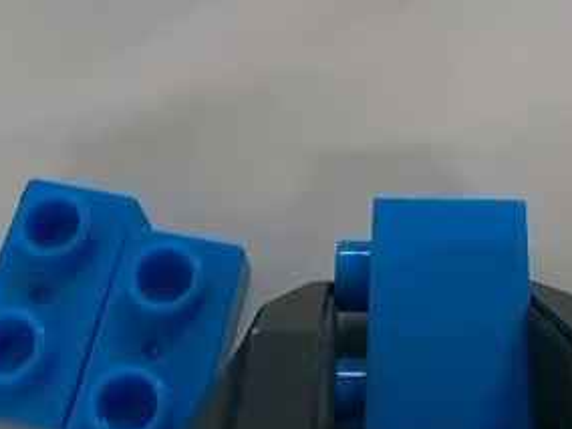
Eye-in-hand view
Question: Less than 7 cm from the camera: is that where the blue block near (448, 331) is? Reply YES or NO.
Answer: NO

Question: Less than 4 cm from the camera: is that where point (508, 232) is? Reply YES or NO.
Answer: NO

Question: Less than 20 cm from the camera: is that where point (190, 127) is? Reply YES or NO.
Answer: YES

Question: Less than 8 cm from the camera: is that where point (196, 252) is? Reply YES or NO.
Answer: NO

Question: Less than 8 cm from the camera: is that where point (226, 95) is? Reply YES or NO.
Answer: NO

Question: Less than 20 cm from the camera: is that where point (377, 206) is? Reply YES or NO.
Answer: YES

